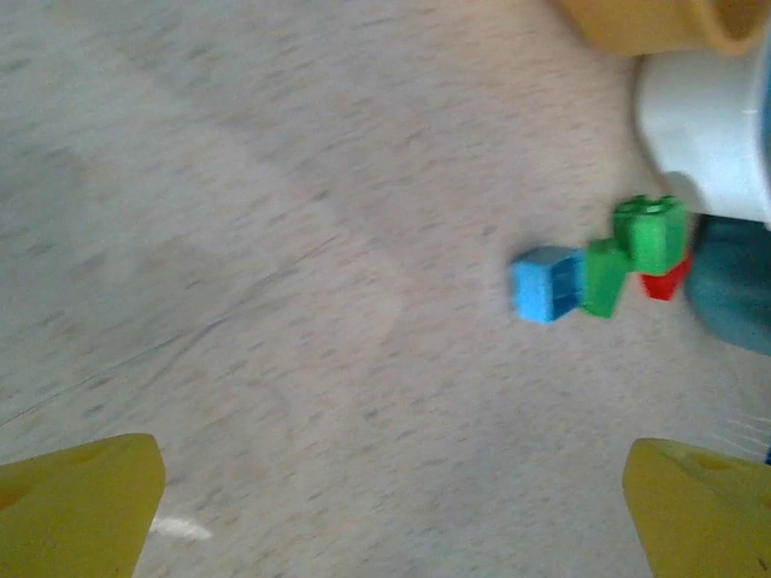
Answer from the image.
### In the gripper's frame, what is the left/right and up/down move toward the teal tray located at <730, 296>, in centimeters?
right 25.2 centimeters, down 9.0 centimeters

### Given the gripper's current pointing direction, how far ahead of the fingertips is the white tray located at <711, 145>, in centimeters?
19.8 centimeters

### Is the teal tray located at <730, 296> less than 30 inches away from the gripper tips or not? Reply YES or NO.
YES

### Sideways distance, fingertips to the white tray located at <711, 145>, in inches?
right 6.8 inches

